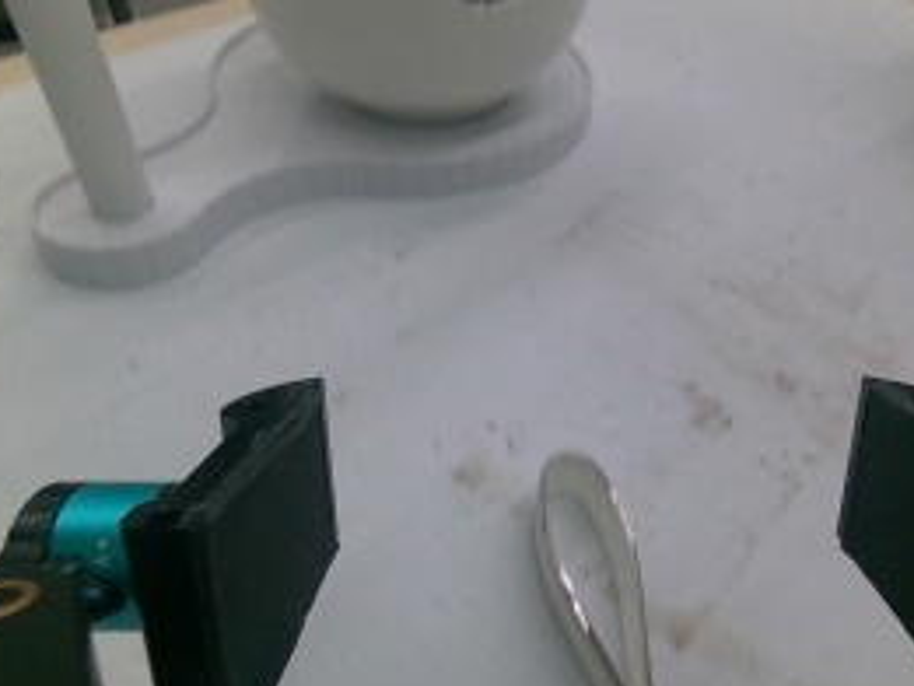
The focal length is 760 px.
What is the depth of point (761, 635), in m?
0.183
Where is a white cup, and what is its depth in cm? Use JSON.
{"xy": [421, 61], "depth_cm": 26.6}
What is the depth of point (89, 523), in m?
0.079
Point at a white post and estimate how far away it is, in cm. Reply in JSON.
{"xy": [106, 131], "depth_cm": 23.5}
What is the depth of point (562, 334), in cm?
25.0
